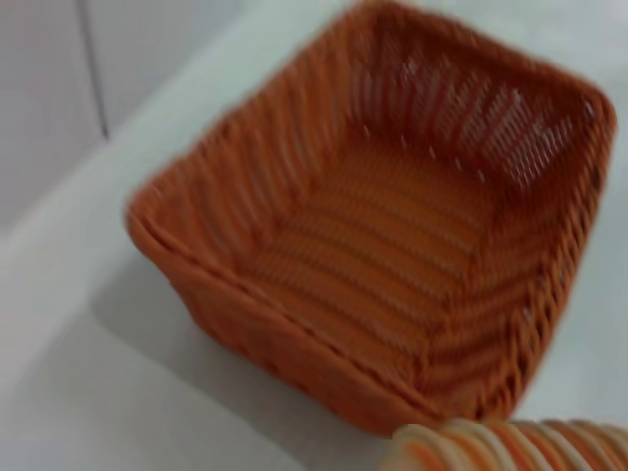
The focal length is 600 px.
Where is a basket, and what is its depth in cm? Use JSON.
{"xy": [374, 230], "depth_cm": 40.4}
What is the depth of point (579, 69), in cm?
57.9
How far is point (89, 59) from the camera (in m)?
0.387
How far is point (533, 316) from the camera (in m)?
0.284
